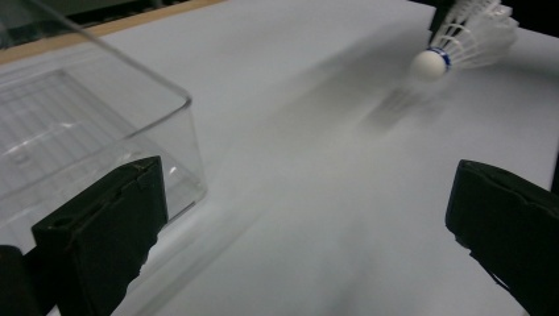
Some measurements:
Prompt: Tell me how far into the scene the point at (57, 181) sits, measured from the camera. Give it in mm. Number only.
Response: 112

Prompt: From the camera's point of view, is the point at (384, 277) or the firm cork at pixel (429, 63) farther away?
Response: firm cork at pixel (429, 63)

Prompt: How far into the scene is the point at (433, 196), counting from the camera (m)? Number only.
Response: 0.208

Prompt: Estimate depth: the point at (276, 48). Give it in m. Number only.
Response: 0.365

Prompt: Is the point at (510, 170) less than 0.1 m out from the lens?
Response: No

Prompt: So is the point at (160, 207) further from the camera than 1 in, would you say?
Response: Yes

